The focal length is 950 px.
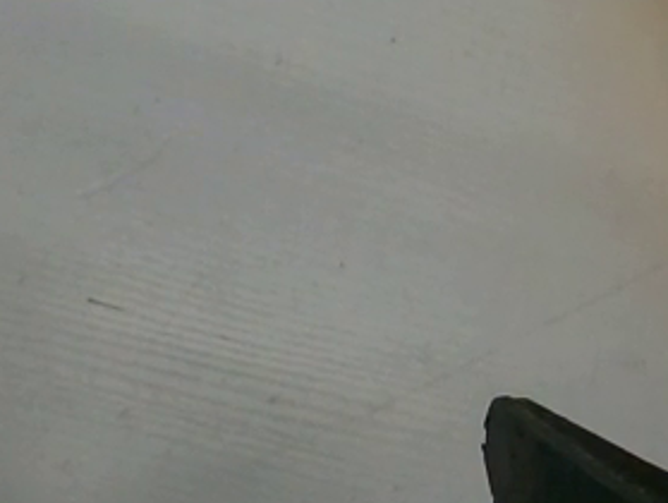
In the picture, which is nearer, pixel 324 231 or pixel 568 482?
pixel 568 482

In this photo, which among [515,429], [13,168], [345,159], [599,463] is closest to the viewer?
[599,463]

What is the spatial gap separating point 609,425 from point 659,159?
7.9 centimetres

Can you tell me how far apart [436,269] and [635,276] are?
0.190ft

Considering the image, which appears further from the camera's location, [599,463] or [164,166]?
[164,166]

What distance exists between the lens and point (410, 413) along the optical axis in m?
0.254

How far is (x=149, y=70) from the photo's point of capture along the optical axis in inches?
10.10

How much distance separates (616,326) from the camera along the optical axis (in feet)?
0.891

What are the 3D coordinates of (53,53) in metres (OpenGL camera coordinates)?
(-0.076, 0.054, -0.251)

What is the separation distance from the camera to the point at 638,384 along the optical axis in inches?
10.62

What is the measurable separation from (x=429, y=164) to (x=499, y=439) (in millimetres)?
133

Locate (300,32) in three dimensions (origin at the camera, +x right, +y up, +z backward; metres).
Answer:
(-0.010, 0.062, -0.268)

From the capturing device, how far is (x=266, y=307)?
9.86 inches

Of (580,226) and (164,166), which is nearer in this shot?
(164,166)

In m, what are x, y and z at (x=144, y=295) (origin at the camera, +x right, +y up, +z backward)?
(-0.050, -0.012, -0.244)

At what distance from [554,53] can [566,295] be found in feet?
0.233

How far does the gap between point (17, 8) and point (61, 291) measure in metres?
0.079

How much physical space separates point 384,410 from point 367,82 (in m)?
0.091

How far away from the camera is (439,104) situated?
0.273m

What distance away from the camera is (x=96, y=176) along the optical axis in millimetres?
247

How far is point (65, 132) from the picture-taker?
24.8 cm

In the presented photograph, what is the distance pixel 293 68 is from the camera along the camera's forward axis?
10.46 inches

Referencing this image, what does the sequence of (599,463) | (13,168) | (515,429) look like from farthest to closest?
1. (13,168)
2. (515,429)
3. (599,463)
